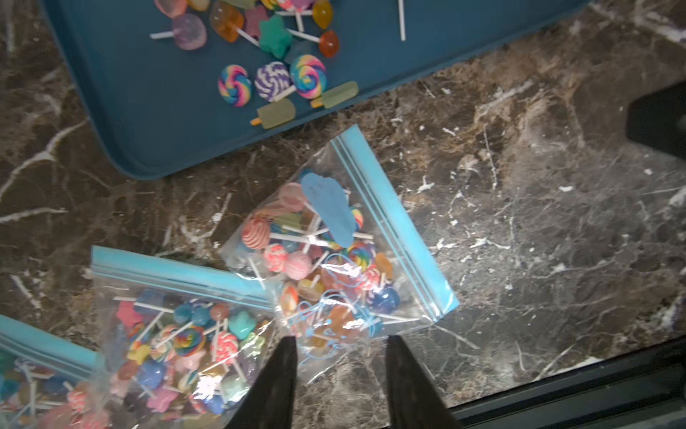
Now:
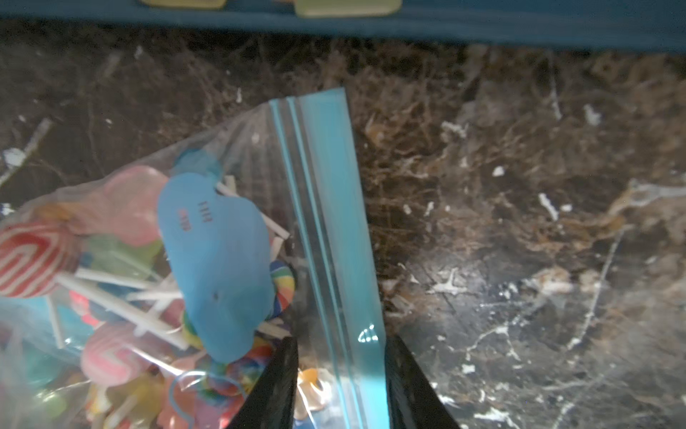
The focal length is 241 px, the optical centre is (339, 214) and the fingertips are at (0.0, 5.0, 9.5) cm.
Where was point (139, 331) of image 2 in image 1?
[305, 249]
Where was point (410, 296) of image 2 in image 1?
[410, 199]
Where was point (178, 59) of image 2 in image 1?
[279, 143]
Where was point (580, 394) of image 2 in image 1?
[512, 210]
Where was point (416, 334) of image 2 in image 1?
[421, 216]
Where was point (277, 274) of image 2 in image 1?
[349, 211]
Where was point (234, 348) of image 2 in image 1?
[345, 241]
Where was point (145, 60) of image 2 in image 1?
[266, 149]
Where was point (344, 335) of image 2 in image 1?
[393, 230]
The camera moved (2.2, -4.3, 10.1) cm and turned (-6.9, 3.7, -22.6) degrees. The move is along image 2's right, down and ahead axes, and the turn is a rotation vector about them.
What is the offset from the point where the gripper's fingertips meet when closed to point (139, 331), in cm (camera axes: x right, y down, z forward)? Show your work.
Match in image 1: (305, 249)
Lens distortion: small
Without the rotation = (305, 249) rotated by (6.9, -3.7, 22.6) degrees = (284, 202)
Disparity in x = 284 - 139 = 145 px
Pixels from centre = 284 - 339 = -55 px
Depth = (focal length × move right - pixels from centre × move ahead) / disparity = (241 × 2.2 - (-55) × 10.1) / 145 = (530.2 - (-555.5)) / 145 = 1085.7 / 145 = 7.5 cm
Right of the camera ≈ -6.3 cm
Down from the camera ≈ 3.4 cm
Offset = (right, down, depth) - fingertips = (-6.3, 3.4, 7.5) - (0.0, 5.0, 9.5) = (-6.3, -1.6, -2.0) cm
Between the fingers? no
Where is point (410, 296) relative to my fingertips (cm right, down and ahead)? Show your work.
Match in image 1: (410, 199)
Lens distortion: small
Without the rotation = (410, 199) rotated by (6.9, -3.7, 22.6) degrees = (400, 196)
Disparity in y = 196 - 296 = -100 px
Pixels from centre = 196 - 214 = -18 px
Depth = (focal length × move down - pixels from centre × move ahead) / disparity = (241 × (-4.3) - (-18) × 10.1) / (-100) = (-1036.3 - (-181.8)) / (-100) = -854.5 / (-100) = 8.5 cm
Right of the camera = (x - centre x) × depth / focal length = (410 - 339) × 8.5 / 241 = 2.5 cm
Down from the camera = (y - centre y) × depth / focal length = (296 - 214) × 8.5 / 241 = 2.9 cm
Offset = (right, down, depth) - fingertips = (2.5, 2.9, 8.5) - (0.0, 5.0, 9.5) = (2.5, -2.1, -1.0) cm
Between the fingers? no
